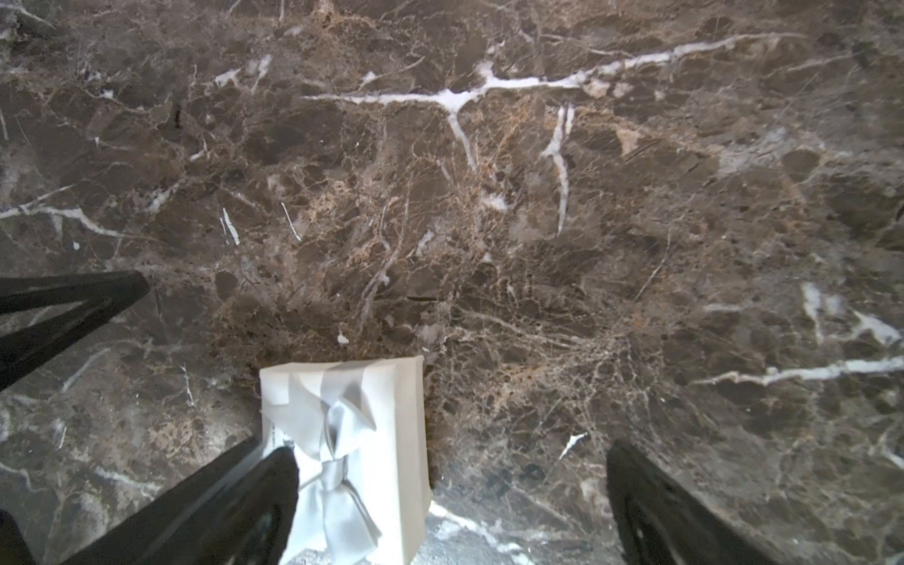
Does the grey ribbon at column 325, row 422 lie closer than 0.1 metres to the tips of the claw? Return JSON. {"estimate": true}
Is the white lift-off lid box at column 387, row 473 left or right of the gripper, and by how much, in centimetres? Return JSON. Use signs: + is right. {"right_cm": -2.8}
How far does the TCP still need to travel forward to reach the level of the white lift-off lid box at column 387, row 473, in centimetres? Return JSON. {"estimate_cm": 2.5}
